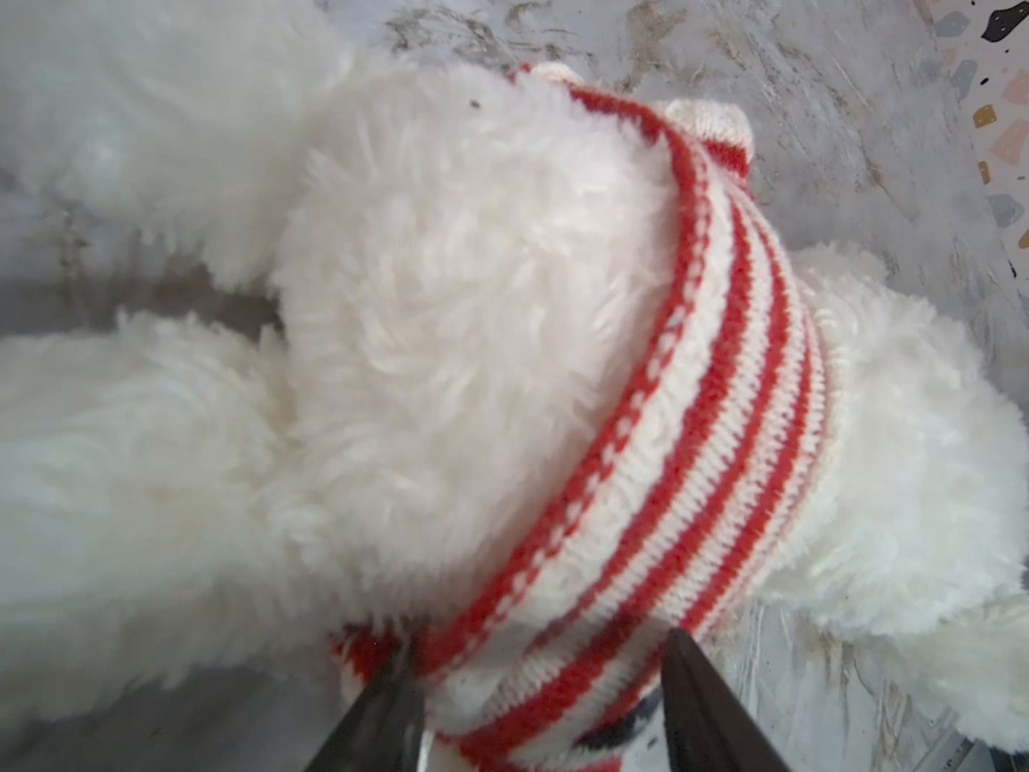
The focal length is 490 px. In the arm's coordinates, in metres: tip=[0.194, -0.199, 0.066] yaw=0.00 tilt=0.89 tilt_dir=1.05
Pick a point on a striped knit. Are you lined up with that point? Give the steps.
Striped knit: at (661, 531)
Where the gripper would land if lowered straight down: (538, 671)
Gap right in the picture ≈ 0.010 m
Gap up in the picture ≈ 0.023 m
Picture right, in the arm's axes = (cos(yaw), sin(yaw)) = (cos(0.00), sin(0.00)) = (1.000, 0.000)
Picture up, in the arm's axes = (-sin(yaw), cos(yaw)) = (0.000, 1.000)
Move = gap right × picture right + gap up × picture up = 0.010 × (1.000, 0.000) + 0.023 × (0.000, 1.000) = (0.010, 0.023) m
Goal = tip + move = (0.194, -0.199) + (0.010, 0.023) = (0.204, -0.176) m
Distance to move = √(0.010² + 0.023²) = 0.025 m
Lined up (within 0.02 m)? 0.025 ≥ 0.02, so no
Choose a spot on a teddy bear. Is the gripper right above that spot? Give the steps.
Teddy bear: at (578, 419)
Where the gripper would land if lowered straight down: (538, 671)
Gap right in the picture ≈ -0.007 m, ignoring height (the point only appears right of the landing spot because of the viewpoint)
Gap up in the picture ≈ 0.040 m
Picture right, in the arm's axes = (cos(yaw), sin(yaw)) = (cos(0.00), sin(0.00)) = (1.000, 0.000)
Picture up, in the arm's axes = (-sin(yaw), cos(yaw)) = (0.000, 1.000)
Move = gap right × picture right + gap up × picture up = -0.007 × (1.000, 0.000) + 0.040 × (0.000, 1.000) = (-0.007, 0.040) m
Goal = tip + move = (0.194, -0.199) + (-0.007, 0.040) = (0.187, -0.159) m
Distance to move = √((-0.007)² + 0.040²) = 0.041 m
Lined up (within 0.02 m)? 0.041 ≥ 0.02, so no
